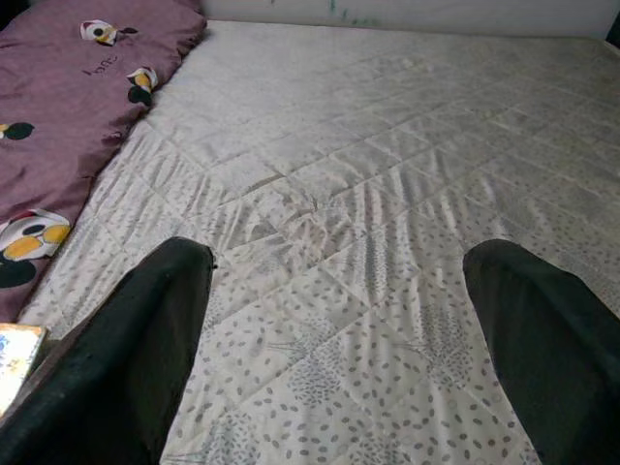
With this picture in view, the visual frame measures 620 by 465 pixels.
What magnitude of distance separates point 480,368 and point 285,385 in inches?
8.31

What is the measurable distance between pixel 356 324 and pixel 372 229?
16.4cm

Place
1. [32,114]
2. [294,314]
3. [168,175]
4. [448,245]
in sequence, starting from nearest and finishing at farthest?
1. [294,314]
2. [448,245]
3. [168,175]
4. [32,114]

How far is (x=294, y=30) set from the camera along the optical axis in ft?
3.829

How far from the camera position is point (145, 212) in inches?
23.36

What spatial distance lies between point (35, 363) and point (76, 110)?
0.533 metres

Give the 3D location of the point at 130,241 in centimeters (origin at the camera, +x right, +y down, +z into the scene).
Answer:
(-25.1, 1.6, 55.0)

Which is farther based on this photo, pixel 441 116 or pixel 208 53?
pixel 208 53

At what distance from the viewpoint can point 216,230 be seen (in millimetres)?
569

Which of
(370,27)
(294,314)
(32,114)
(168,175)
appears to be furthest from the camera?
(370,27)

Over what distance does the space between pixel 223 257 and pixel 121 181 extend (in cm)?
25.1

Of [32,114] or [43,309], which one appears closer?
[43,309]

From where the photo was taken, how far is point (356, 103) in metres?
0.861

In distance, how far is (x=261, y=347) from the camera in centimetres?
44.0

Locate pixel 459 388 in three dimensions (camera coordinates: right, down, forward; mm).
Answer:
(155, 166, 413)

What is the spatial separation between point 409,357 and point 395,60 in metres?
0.846

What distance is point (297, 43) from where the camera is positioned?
109.9 centimetres

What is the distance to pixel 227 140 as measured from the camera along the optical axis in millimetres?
738

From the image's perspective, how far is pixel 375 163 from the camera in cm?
70.1

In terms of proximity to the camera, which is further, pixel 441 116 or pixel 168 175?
pixel 441 116

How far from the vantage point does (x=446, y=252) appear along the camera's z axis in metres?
0.553

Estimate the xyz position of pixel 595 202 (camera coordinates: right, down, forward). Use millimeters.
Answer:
(467, -45, 649)

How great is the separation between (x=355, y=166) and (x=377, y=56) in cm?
51.3
